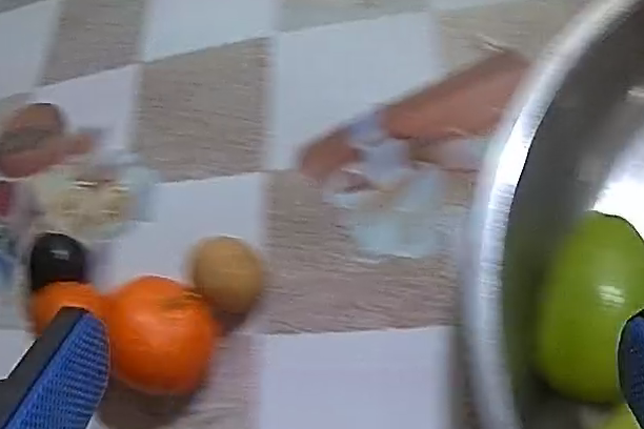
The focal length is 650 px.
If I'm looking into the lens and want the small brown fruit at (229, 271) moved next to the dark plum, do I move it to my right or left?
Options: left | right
right

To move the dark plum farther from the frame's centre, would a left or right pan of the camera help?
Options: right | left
right

